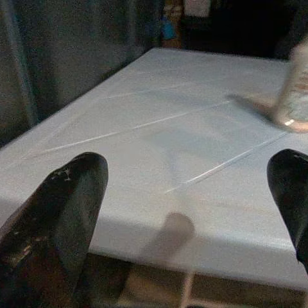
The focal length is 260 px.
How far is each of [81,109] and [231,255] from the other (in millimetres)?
274

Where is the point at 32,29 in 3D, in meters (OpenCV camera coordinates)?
(-0.137, -0.140, 0.304)

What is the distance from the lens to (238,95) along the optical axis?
43.3 cm

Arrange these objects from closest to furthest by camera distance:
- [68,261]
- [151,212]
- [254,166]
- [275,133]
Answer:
[68,261], [151,212], [254,166], [275,133]

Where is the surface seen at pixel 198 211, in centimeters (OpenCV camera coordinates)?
(3.2, 4.2, 18.9)

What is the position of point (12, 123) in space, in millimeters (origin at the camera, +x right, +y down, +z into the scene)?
(-156, -34, 300)

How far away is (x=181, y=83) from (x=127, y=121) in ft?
0.656

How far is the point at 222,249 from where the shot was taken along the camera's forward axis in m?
0.165

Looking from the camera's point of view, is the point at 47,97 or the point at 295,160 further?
the point at 47,97

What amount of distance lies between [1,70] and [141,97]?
18.9 cm

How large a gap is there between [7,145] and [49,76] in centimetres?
11.9

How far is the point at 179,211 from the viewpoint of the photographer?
189mm

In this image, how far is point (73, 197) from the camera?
0.072 meters

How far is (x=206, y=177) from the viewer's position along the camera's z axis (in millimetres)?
227

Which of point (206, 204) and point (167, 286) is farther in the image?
point (167, 286)

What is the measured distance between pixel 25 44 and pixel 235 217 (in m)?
0.284

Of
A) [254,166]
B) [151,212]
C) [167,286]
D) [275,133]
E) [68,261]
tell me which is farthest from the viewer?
[167,286]

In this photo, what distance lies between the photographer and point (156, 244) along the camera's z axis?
6.91 inches

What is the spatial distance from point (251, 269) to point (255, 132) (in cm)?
18.4

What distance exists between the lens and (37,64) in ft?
1.050

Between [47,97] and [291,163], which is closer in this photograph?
[291,163]

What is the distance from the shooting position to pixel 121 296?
84.9 cm

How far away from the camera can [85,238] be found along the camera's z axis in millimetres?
81
